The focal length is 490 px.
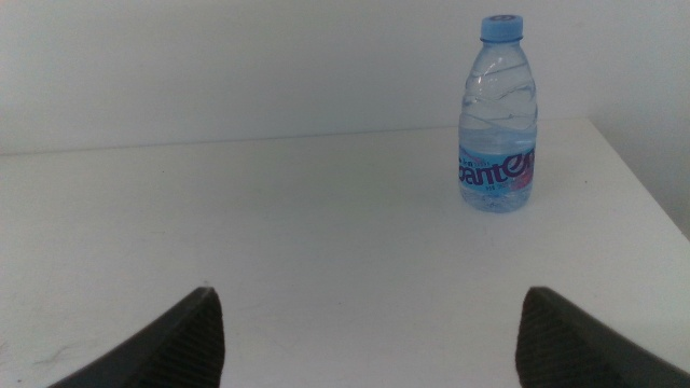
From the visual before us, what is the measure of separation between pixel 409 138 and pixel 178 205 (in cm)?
28.2

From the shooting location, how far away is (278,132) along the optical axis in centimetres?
65.6

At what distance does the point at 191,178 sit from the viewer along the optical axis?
1.837 ft

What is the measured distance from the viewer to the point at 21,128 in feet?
2.252

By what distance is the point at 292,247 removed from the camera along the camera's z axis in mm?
432

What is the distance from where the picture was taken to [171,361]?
0.088m

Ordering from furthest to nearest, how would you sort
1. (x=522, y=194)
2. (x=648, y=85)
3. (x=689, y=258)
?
(x=648, y=85), (x=522, y=194), (x=689, y=258)

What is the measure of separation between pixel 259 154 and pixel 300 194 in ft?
0.387

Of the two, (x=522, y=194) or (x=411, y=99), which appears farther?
(x=411, y=99)

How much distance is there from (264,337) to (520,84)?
0.276 metres

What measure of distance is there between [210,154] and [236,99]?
82mm

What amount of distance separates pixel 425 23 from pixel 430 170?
6.83 inches

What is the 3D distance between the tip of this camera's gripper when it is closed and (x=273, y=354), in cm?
23.3

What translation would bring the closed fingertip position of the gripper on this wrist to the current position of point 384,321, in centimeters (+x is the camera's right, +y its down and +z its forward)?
(2.1, 6.0, 22.8)

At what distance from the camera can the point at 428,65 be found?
1.932 feet

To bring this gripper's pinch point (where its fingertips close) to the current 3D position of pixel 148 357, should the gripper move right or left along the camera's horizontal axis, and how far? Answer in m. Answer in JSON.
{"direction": "left", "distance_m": 0.040}

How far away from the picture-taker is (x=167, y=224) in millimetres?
483

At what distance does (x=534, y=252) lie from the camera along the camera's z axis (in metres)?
0.394

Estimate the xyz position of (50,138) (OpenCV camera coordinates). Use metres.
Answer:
(-0.416, -0.077, 0.691)

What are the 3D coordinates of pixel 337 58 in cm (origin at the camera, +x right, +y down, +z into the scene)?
(-0.9, -16.3, 59.3)

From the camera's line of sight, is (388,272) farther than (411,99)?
No

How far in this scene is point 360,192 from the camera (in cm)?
50.4

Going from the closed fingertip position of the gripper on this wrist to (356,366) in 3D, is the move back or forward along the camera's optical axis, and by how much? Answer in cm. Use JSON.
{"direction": "forward", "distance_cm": 19.5}

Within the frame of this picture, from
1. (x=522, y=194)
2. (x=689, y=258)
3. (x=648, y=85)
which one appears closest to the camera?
(x=689, y=258)

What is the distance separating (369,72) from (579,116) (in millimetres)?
266

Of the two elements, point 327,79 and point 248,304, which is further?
point 327,79

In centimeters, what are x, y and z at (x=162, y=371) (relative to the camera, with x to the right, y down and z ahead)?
(-3.2, 3.1, 8.5)
